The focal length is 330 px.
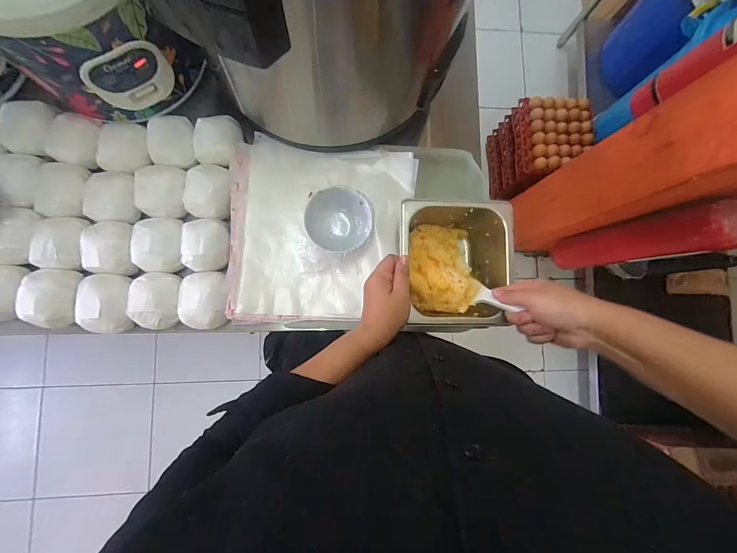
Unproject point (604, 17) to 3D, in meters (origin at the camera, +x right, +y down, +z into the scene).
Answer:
(0.928, -1.019, 1.285)

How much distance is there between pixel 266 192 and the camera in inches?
20.39

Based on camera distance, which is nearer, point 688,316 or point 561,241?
point 561,241

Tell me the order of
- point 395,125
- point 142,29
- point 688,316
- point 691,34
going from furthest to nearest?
1. point 688,316
2. point 691,34
3. point 395,125
4. point 142,29

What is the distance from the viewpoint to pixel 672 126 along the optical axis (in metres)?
0.684

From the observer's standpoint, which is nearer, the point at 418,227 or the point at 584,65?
the point at 418,227

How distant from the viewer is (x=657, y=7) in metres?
1.050

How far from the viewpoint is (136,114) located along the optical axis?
0.476 meters

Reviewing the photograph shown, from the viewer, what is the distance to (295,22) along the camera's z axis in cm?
34.9

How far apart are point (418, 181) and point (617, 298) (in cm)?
113.2

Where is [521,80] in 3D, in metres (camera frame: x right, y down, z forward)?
(0.700, -0.897, 1.493)

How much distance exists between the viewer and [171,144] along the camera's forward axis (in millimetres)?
491

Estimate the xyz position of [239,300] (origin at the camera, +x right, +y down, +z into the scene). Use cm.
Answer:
(-19.4, 3.5, 48.8)

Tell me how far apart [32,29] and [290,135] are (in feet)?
0.940

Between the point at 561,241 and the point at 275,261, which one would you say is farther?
the point at 561,241

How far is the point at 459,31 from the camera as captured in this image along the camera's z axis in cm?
42.4

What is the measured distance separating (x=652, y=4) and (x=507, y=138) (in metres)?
0.567

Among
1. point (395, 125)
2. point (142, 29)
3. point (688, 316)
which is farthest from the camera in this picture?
point (688, 316)

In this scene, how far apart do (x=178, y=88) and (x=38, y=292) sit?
346 mm

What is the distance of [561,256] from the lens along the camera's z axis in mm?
1145

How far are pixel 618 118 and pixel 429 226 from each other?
1089mm

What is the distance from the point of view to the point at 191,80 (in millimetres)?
496

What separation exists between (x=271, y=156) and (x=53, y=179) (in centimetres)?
31.0
